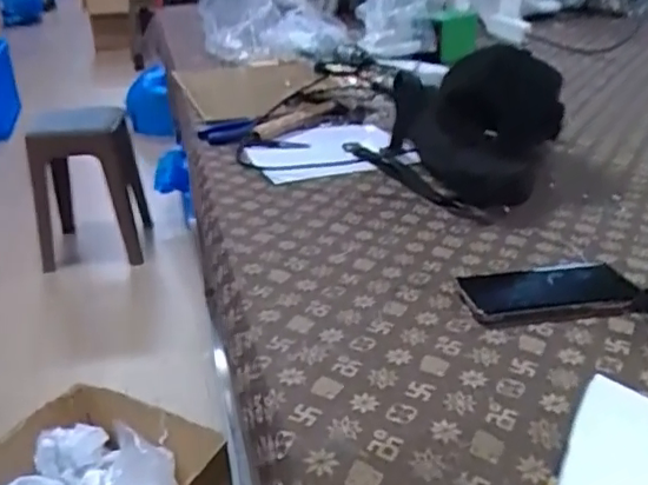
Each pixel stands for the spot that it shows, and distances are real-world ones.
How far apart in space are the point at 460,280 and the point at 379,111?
640 millimetres

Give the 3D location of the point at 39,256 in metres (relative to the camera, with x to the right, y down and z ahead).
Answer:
(-1.102, 0.052, 2.624)

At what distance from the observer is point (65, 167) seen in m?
2.517

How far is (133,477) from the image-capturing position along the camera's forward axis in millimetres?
1012

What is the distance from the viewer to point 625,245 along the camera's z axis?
0.738m

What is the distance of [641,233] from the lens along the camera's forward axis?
768 millimetres

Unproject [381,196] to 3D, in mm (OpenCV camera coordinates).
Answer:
(75, -61, 890)

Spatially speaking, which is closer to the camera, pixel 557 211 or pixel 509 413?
pixel 509 413

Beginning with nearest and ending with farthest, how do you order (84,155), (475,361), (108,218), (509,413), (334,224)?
(509,413), (475,361), (334,224), (84,155), (108,218)

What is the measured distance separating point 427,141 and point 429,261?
0.266 m

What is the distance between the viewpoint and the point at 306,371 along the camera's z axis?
543mm

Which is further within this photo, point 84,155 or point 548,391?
point 84,155

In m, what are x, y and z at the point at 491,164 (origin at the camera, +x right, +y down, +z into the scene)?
(0.218, -0.102, 0.882)

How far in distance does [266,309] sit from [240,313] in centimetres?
2.7

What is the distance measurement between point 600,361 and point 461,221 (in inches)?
11.70

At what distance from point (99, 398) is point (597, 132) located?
917mm

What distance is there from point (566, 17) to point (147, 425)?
1.805 m

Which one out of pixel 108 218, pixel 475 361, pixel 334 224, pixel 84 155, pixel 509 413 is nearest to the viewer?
pixel 509 413

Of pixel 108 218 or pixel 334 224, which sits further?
pixel 108 218

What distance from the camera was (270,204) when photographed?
2.812 feet

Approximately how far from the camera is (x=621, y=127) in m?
1.145

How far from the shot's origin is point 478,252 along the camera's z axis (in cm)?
73.7

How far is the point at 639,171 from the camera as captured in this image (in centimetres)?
96.1
